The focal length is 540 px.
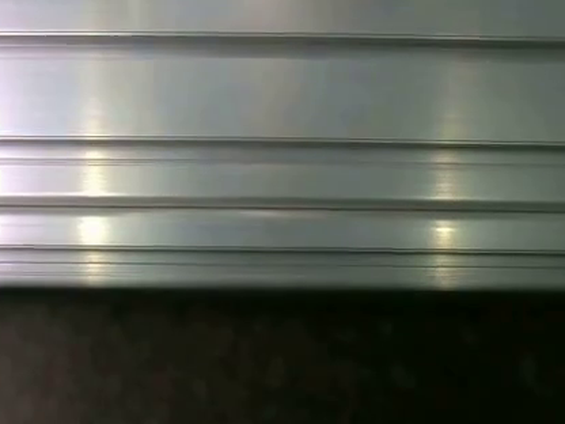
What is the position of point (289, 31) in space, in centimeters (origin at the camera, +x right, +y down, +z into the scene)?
(0.2, -6.7, 20.9)

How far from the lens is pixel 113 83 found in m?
0.203

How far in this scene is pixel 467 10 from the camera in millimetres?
214

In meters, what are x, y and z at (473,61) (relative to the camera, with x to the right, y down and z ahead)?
(0.071, -0.056, 0.212)

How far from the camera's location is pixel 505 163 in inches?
8.21

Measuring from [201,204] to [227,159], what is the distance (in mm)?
20

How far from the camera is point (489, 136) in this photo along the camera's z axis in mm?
209

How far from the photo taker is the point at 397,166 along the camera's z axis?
20.7 cm

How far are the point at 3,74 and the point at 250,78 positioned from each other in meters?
0.094

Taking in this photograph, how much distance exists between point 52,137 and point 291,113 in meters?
0.090

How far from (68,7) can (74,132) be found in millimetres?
48

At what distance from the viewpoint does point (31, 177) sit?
0.648 ft

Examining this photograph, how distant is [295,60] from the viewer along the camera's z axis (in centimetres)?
20.8

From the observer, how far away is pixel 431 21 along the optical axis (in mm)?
213

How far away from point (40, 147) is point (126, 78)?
42mm

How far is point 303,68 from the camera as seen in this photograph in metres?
0.208

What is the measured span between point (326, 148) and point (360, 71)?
3.2 cm

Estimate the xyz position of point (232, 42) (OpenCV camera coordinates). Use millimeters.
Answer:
(-19, -63, 207)
